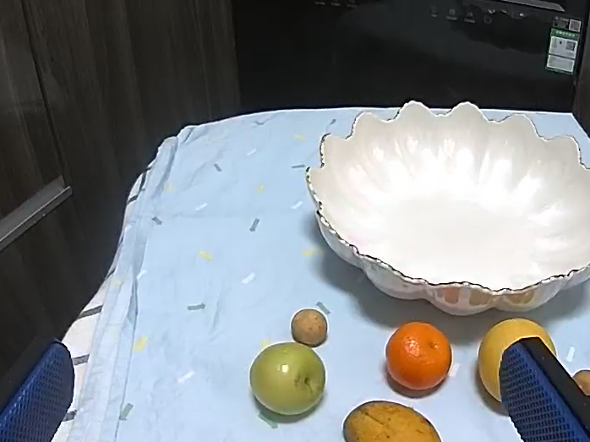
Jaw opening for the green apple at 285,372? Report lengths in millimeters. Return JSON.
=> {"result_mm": 48}
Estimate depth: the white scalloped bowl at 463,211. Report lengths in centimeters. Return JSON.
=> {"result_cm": 49}
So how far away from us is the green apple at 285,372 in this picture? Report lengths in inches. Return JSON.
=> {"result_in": 12}
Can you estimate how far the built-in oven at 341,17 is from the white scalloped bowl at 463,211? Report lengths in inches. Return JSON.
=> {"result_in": 17}
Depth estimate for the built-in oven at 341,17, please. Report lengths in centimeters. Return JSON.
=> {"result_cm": 80}
